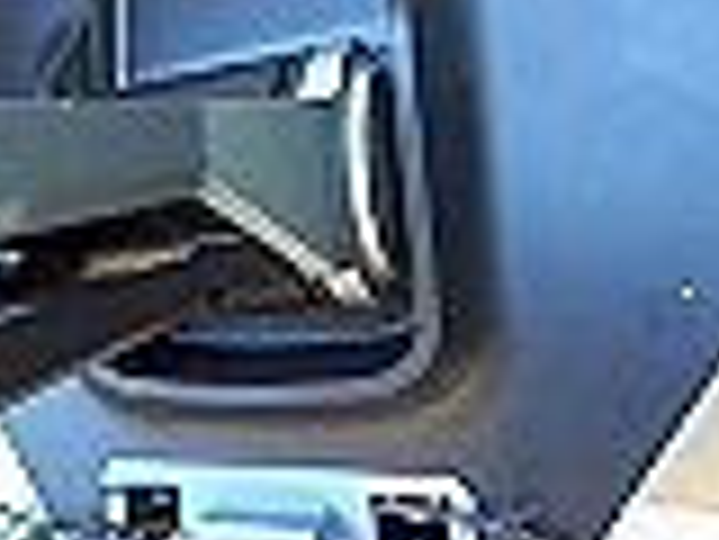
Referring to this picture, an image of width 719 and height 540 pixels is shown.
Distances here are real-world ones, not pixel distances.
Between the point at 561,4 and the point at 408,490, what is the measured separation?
0.250 m

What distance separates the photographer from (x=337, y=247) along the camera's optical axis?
0.348 metres

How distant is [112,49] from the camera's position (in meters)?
0.495

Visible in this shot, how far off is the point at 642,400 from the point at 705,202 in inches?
3.67

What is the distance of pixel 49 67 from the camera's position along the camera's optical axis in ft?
1.614

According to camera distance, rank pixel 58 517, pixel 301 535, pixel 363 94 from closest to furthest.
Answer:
pixel 363 94
pixel 301 535
pixel 58 517

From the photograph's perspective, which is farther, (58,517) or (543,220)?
(58,517)

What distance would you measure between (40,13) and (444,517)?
0.388 m

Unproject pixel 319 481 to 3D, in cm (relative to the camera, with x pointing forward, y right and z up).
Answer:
(45.3, -2.3, -11.7)

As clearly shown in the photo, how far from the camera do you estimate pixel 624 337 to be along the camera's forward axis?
0.400 m

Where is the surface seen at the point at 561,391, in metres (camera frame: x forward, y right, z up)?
(0.409, 0.093, -0.058)

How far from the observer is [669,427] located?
1.316ft

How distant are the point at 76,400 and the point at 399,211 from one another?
26.1 cm

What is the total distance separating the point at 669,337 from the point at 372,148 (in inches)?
6.25

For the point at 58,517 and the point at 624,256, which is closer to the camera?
the point at 624,256

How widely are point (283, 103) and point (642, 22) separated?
17.6 cm

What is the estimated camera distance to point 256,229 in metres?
0.308

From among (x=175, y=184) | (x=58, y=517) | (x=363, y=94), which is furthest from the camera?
(x=58, y=517)

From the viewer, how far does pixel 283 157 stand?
1.039 feet

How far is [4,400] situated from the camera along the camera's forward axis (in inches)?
7.45

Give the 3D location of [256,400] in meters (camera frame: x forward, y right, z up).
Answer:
(0.446, -0.057, -0.072)

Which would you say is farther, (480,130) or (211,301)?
(480,130)

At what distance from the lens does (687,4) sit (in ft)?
1.269
